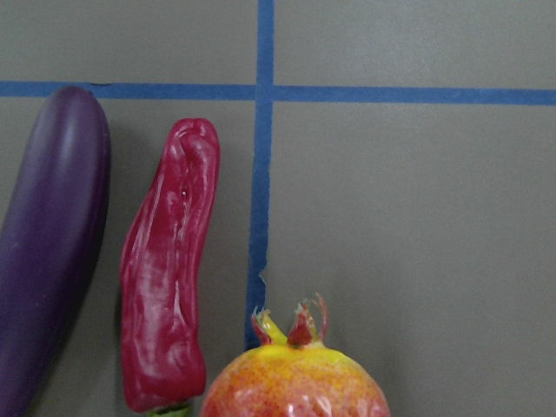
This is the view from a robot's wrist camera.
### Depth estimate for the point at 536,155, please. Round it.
about 22 cm

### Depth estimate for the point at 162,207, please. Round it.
about 19 cm

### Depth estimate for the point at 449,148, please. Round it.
about 22 cm

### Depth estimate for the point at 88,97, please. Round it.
about 20 cm

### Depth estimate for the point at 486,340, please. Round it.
about 20 cm

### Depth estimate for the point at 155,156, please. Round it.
about 22 cm

